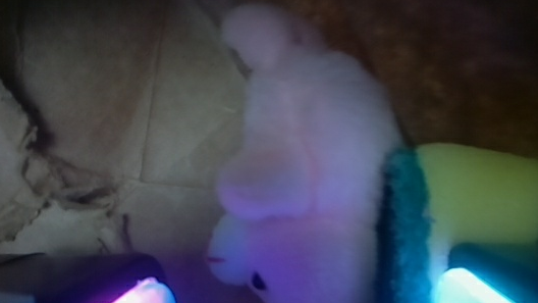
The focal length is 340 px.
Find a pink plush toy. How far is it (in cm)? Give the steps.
Pixel: (300, 190)
Edge pixels: (219, 196), (378, 207)
Apparent size = √((378 - 219)² + (207 - 196)²) = 159 px
Physical size ≈ 3.6 cm
Depth = focal length × physical size / apparent size = 340 × 3.6 / 159 = 7.7 cm
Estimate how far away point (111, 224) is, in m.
0.072
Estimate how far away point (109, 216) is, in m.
0.072
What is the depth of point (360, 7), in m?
0.080
